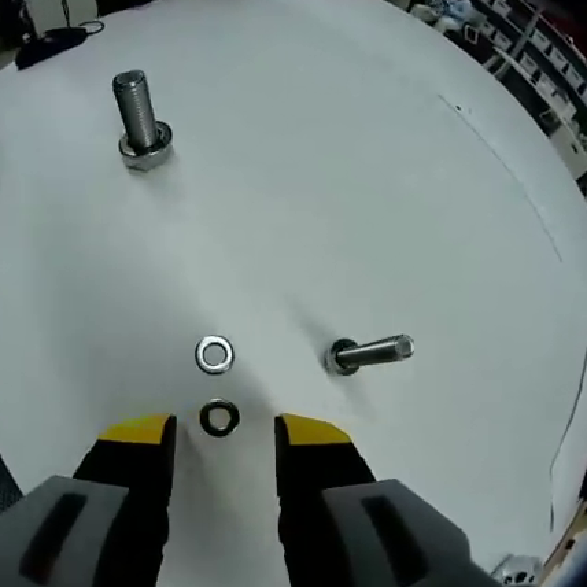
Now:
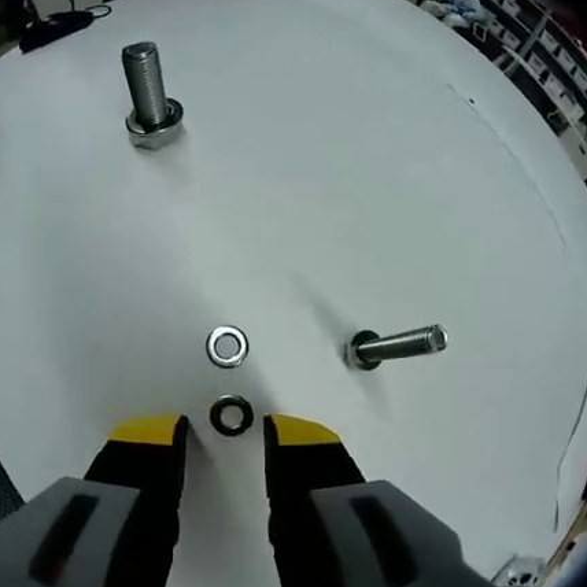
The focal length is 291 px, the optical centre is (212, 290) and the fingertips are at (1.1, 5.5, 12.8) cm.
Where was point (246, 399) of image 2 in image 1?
[233, 403]
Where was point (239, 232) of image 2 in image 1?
[226, 248]
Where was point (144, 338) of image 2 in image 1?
[139, 347]
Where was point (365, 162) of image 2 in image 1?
[350, 176]
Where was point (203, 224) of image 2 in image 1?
[193, 241]
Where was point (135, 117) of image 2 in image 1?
[126, 140]
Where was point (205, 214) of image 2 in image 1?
[194, 232]
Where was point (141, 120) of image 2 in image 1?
[133, 143]
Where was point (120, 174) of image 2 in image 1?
[114, 193]
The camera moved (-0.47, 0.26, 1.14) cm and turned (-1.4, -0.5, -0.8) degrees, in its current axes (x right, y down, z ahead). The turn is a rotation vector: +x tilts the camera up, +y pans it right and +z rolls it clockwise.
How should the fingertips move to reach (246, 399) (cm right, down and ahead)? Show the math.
In image 1: (233, 403)
Lens distortion: small
Corrected for the turn = (233, 403) rotated by (1.4, 0.5, 0.8) degrees = (234, 395)
Shift in x = 234 − 246 = -12 px
Pixels from centre = 234 − 212 = 22 px
Depth = (focal length × move right − pixels from centre × move ahead) ÷ shift = (291 × (-0.47) − 22 × 1.14) ÷ (-12) = (-136.77 − 25.08) ÷ (-12) = -161.85 ÷ (-12) = 13.5 cm
Right of the camera ≈ 1.7 cm
Down from the camera ≈ 5.4 cm
From the fingertips = (right, down, depth) − fingertips = (1.7, 5.4, 13.5) − (1.1, 5.5, 12.8) = (0.6, -0.1, 0.7) cm
Between the fingers? maybe
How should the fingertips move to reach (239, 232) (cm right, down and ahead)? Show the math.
In image 1: (226, 248)
Lens distortion: small
Corrected for the turn = (226, 248) rotated by (1.4, 0.5, 0.8) degrees = (229, 241)
Shift in x = 229 − 239 = -10 px
Pixels from centre = 229 − 212 = 17 px
Depth = (focal length × move right − pixels from centre × move ahead) ÷ shift = (291 × (-0.47) − 17 × 1.14) ÷ (-10) = (-136.77 − 19.38) ÷ (-10) = -156.15 ÷ (-10) = 15.6 cm
Right of the camera = (x − centre x) × depth ÷ focal length = (239 − 212) × 15.6 ÷ 291 = 1.4 cm
Down from the camera = (y − centre y) × depth ÷ focal length = (232 − 290) × 15.6 ÷ 291 = -3.1 cm
From the fingertips = (right, down, depth) − fingertips = (1.4, -3.1, 15.6) − (1.1, 5.5, 12.8) = (0.3, -8.6, 2.8) cm
Between the fingers? no
